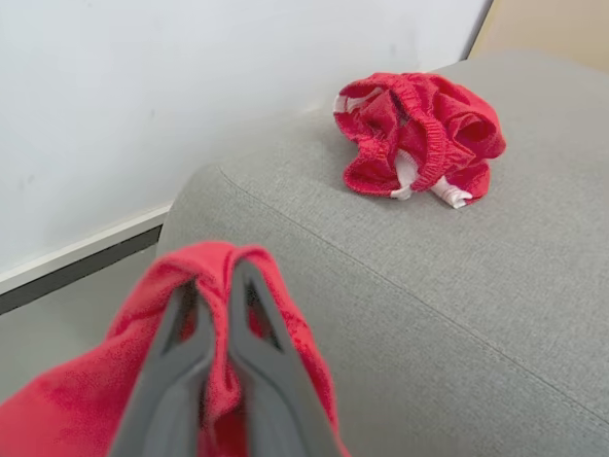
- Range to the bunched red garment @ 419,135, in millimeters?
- 460 mm
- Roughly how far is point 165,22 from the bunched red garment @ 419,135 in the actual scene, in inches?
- 15.3 in
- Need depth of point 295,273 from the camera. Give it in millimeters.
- 457 mm
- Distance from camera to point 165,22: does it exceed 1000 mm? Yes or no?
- No
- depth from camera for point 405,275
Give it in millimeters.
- 446 mm
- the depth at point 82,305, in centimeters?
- 73.7 cm
